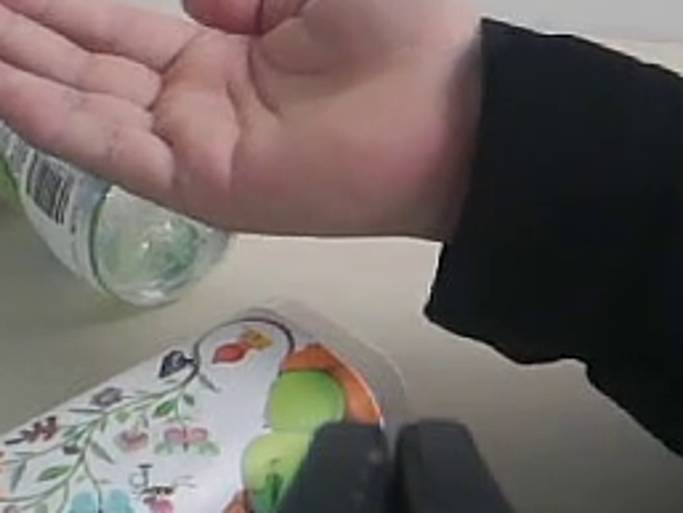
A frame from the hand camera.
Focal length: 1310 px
Query: I want to know how far the surface at x=3, y=325 is from the camera.
Result: 44.9 centimetres.
Query: Work out how far the surface at x=59, y=299 is from the camera's viewpoint.
Result: 46.2 centimetres.
Query: How far from the camera would you say the surface at x=495, y=208 is?
Result: 28.9 centimetres.
Query: Please report the distance between the lens and the surface at x=455, y=509.
Result: 9.9 centimetres.
